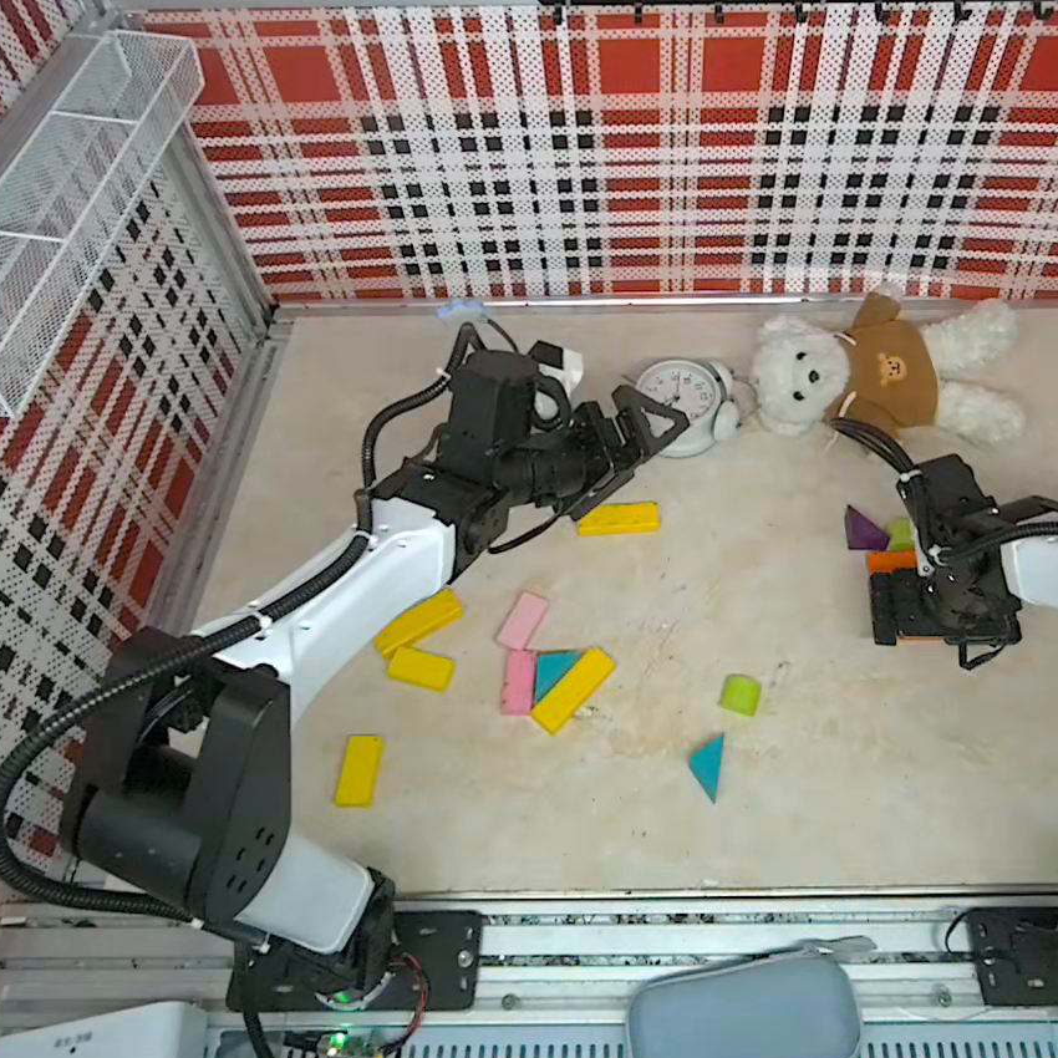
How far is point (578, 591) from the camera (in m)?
0.967
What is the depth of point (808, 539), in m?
1.026
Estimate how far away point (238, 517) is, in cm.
104.0
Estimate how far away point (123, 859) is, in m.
0.444
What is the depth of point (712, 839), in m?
0.819
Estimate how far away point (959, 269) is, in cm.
125.9
